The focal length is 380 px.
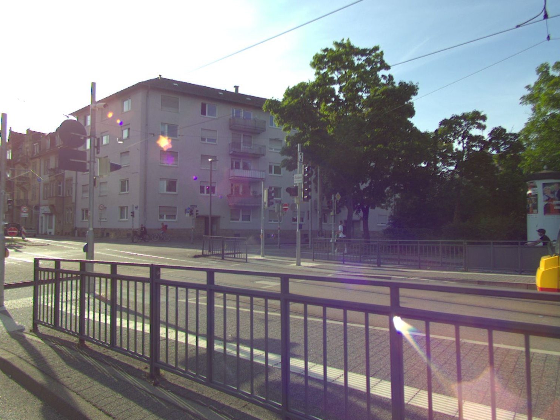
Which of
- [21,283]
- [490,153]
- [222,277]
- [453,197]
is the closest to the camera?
[21,283]

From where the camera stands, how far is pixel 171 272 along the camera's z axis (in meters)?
12.7

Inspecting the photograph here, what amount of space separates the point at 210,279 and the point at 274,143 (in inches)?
1452

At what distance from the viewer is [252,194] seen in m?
44.6

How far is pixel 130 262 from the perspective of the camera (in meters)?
16.3

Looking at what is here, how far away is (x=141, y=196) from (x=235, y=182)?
10.6 m

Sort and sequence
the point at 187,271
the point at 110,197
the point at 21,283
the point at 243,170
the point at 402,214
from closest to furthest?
the point at 21,283 → the point at 187,271 → the point at 402,214 → the point at 110,197 → the point at 243,170

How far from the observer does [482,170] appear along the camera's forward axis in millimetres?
22416

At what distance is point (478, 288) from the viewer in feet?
32.4

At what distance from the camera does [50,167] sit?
168 ft

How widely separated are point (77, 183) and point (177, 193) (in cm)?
1602

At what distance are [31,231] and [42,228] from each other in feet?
15.3

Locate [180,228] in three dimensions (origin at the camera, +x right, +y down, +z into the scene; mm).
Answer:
(-10748, 1981, 39536)

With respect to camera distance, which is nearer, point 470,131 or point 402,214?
point 470,131

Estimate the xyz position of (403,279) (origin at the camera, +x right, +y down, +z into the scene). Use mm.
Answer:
(3482, 1925, 11079)

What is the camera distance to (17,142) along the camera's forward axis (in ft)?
206

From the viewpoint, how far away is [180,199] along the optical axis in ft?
130

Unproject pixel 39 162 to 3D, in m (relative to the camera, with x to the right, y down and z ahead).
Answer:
(-36.19, -7.04, 53.68)

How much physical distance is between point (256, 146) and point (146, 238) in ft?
57.1

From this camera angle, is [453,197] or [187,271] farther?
[453,197]

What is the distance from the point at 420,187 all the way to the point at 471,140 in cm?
456

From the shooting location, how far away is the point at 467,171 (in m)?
26.9

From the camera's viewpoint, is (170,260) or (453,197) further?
(453,197)
